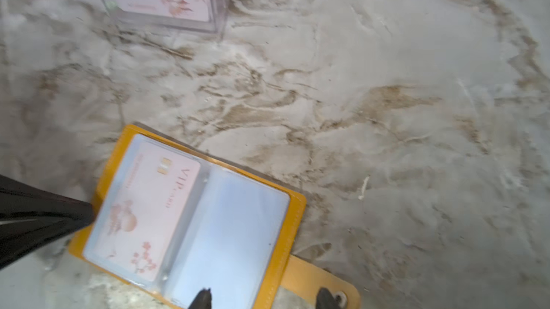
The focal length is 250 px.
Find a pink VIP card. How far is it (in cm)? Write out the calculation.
Location: (155, 178)
Endpoints: (106, 196), (177, 225)
Apparent size = sqrt((177 - 106)**2 + (225 - 196)**2) = 77 px
Real size ~ 6.1 cm
Distance from the camera = focal length * real size / apparent size = 250 * 6.1 / 77 = 19.8 cm
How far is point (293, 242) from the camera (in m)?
0.183
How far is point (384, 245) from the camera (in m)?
0.179
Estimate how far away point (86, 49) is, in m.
0.232
